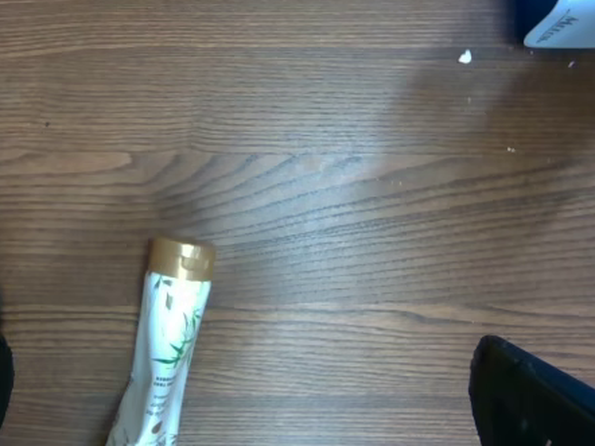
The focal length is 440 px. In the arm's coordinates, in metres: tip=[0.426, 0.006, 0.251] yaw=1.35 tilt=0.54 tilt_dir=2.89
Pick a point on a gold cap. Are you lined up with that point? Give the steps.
Gold cap: at (182, 256)
Where the gripper would land: (227, 273)
Error right in the picture ≈ -0.032 m
Error up in the picture ≈ 0.014 m
Picture right, in the arm's axes = (cos(yaw), sin(yaw)) = (cos(1.35), sin(1.35)) = (0.219, 0.976)
Picture up, in the arm's axes = (-sin(yaw), cos(yaw)) = (-0.976, 0.219)
Move = error right × picture right + error up × picture up = -0.032 × (0.219, 0.976) + 0.014 × (-0.976, 0.219) = (-0.021, -0.028) m
Target = tip + move = (0.426, 0.006) + (-0.021, -0.028) = (0.405, -0.022) m
Length of the move = √((-0.021)² + (-0.028)²) = 0.035 m
Lined up (within 0.02 m)? 0.035 ≥ 0.02, so no
